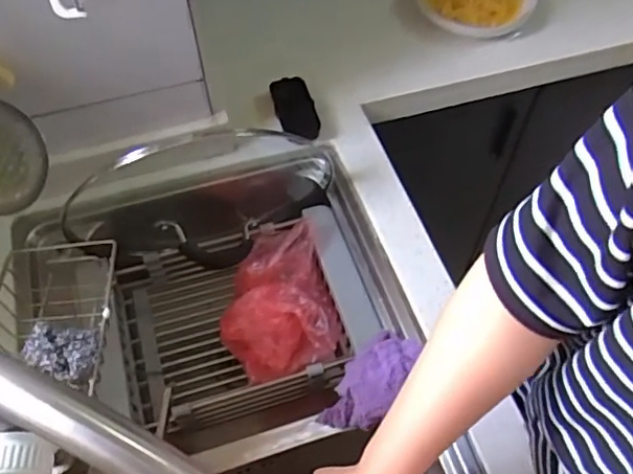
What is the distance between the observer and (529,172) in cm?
117.6

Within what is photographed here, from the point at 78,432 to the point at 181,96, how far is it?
0.539m

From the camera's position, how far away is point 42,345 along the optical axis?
46.7 centimetres

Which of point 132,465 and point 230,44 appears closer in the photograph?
point 132,465

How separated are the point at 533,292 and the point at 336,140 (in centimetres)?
48.9

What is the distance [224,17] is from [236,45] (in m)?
0.048

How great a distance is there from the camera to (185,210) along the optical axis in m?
0.732

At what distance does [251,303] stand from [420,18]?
54.2cm

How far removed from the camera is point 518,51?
0.926 m

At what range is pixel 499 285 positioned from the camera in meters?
0.377

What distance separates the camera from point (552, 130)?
1107 millimetres

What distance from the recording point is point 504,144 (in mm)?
1127

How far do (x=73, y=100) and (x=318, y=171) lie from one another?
312 millimetres

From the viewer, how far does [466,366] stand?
0.392 meters

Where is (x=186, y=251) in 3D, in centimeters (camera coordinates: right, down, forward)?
(-14.8, 1.7, 67.1)

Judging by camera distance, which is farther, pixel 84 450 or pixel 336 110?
pixel 336 110

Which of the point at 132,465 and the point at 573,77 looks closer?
the point at 132,465

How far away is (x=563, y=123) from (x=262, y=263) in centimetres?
69.9

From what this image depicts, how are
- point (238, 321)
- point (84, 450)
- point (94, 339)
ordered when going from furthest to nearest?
1. point (238, 321)
2. point (94, 339)
3. point (84, 450)

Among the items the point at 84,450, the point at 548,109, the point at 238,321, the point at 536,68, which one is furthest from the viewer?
the point at 548,109

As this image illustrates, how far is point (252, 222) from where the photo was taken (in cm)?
74.9

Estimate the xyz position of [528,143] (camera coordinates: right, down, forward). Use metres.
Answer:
(0.411, -0.180, 1.128)

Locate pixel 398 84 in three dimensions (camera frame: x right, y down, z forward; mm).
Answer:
(120, -225, 868)
